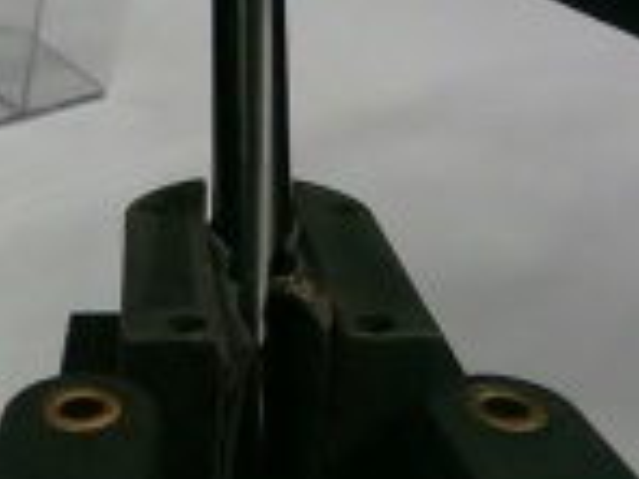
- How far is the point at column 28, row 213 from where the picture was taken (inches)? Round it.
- approximately 10 inches
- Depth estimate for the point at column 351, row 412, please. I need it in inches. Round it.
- approximately 3 inches
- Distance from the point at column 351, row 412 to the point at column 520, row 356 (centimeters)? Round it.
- approximately 22 centimeters
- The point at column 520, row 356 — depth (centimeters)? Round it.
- approximately 29 centimeters
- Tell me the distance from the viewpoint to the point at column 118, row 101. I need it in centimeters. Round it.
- approximately 33 centimeters
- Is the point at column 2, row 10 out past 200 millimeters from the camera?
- yes
